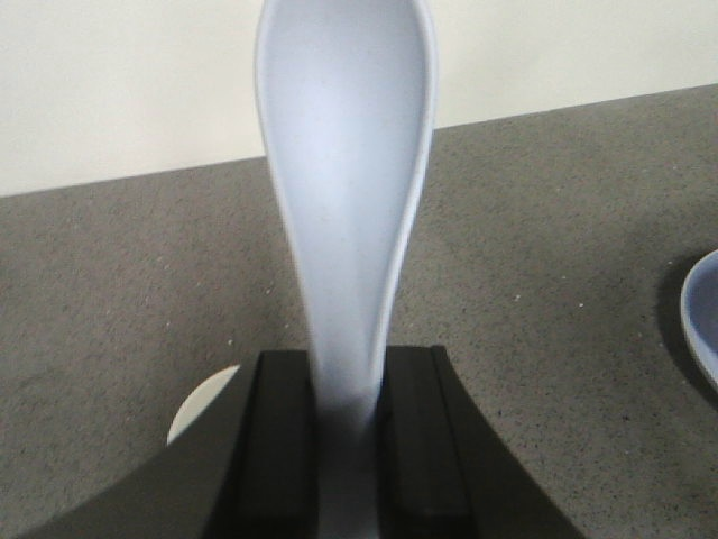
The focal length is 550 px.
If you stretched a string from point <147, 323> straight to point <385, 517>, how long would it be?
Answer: about 48.1 centimetres
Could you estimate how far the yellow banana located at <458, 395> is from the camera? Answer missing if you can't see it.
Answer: missing
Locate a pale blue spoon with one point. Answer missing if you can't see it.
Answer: <347, 167>
